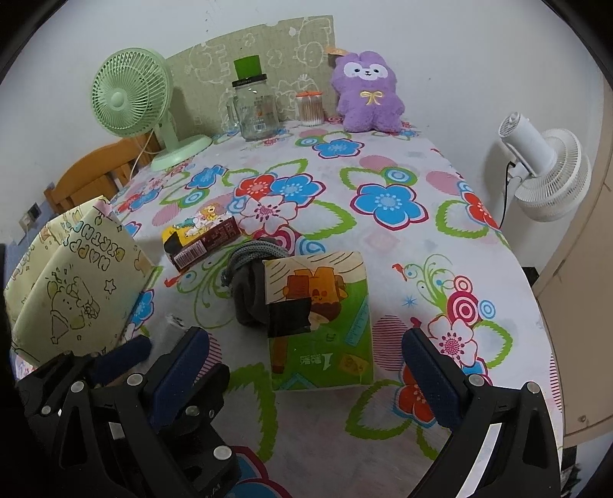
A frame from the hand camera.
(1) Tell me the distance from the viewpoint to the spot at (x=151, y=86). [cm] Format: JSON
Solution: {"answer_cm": 28.3}
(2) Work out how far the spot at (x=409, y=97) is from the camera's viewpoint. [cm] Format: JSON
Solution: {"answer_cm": 43.9}
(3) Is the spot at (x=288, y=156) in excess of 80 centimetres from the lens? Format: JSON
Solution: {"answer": false}
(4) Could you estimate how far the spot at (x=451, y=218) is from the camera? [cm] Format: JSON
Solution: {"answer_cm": 20.4}
